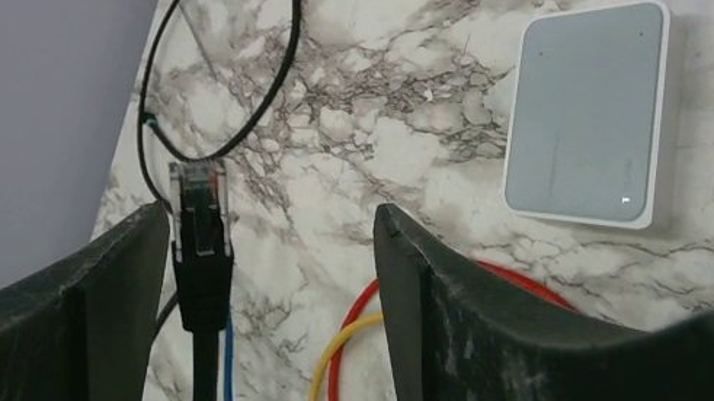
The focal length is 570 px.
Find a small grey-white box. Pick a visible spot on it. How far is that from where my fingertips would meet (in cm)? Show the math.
Where the fingertips would meet: at (268, 217), depth: about 14.9 cm
Small grey-white box: at (588, 112), depth: about 26.1 cm
Ahead = object depth - fingertip depth = 26.1 - 14.9 = 11.2 cm
Right of the fingertips: about 14.3 cm
Down from the fingertips: about -3.3 cm
Total distance = sqrt(ahead^2 + right^2 + down^2) = sqrt(11.2^2 + 14.3^2 + (-3.3)^2) = 18.5 cm
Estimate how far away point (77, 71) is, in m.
0.723
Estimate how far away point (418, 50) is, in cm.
37.8
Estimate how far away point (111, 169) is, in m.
0.722
